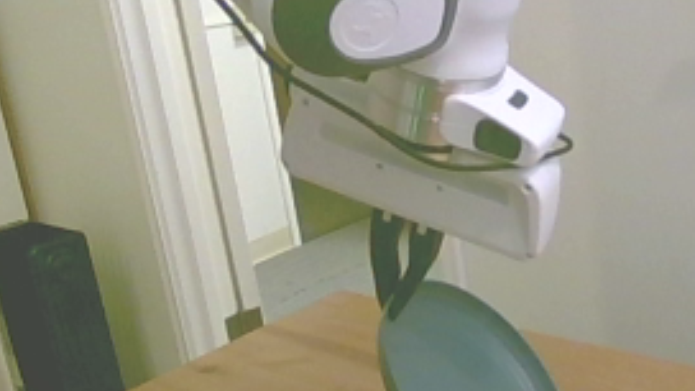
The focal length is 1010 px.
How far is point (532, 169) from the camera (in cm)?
64.5
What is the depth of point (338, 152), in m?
0.697
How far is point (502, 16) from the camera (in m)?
0.610
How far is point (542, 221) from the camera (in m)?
0.662
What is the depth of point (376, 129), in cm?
67.9
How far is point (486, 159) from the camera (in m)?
0.647
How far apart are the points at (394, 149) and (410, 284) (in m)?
0.111
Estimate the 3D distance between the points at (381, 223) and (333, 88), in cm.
10.5
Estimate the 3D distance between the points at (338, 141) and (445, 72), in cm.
11.6
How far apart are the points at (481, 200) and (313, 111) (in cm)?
13.1
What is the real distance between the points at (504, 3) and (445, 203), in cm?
15.1
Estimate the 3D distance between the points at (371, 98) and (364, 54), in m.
0.103
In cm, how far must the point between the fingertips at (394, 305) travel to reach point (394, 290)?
1.5
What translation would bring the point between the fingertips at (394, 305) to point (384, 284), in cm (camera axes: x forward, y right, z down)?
-2.0, -0.6, -1.8
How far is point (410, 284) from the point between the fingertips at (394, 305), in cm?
3.7
